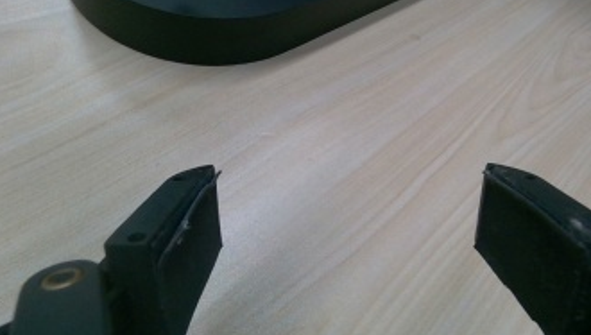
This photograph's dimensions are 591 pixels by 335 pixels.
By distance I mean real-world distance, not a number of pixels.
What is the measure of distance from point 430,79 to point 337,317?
146 millimetres

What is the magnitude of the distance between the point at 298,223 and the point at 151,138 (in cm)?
7.3

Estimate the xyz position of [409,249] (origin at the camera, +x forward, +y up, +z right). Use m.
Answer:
(0.163, -0.035, 0.048)

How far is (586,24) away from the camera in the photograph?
0.951 ft

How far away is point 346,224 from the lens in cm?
16.5

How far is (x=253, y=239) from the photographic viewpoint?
0.154 m

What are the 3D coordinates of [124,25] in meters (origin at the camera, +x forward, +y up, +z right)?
(0.182, 0.065, -0.079)

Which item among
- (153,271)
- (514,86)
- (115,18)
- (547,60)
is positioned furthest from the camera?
(547,60)

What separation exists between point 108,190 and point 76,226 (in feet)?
0.056

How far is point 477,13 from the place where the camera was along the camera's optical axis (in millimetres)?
267

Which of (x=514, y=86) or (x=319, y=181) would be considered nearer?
(x=319, y=181)

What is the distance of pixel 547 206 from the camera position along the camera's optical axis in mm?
74

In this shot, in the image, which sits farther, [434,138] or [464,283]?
[434,138]

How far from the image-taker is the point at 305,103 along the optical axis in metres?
0.195

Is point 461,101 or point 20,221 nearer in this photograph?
point 20,221

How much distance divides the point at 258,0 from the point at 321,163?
114mm

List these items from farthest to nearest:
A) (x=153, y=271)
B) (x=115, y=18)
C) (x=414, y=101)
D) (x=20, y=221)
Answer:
(x=414, y=101)
(x=115, y=18)
(x=20, y=221)
(x=153, y=271)

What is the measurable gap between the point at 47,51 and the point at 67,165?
2.51 inches

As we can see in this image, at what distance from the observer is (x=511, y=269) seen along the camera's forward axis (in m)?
0.085

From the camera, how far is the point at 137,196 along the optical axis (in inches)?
6.12

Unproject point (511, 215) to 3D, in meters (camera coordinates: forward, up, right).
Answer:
(0.083, -0.011, 0.047)

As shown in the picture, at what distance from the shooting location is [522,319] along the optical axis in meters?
0.155

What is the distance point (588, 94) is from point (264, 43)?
212 millimetres
